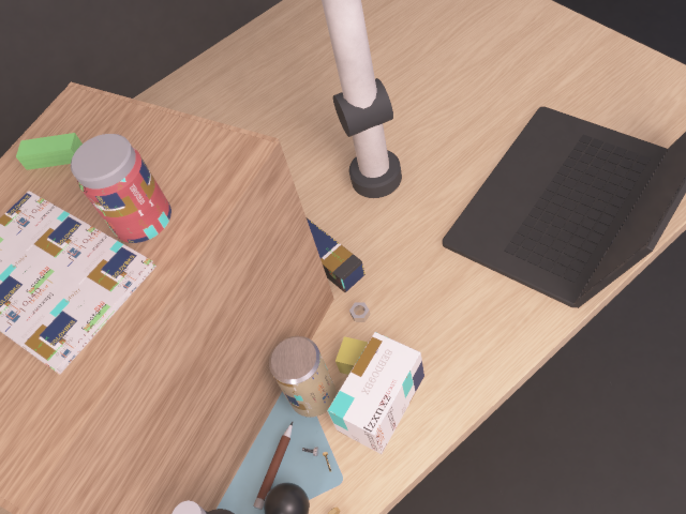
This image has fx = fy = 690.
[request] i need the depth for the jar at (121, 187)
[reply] Roughly 63.7 cm
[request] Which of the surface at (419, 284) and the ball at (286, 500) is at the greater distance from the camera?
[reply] The surface at (419, 284)
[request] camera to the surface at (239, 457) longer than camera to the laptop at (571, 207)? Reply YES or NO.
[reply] NO
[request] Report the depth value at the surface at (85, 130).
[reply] Roughly 81.9 cm
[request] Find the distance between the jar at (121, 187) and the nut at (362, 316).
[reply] Roughly 45.6 cm
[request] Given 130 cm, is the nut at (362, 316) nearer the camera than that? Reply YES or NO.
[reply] YES
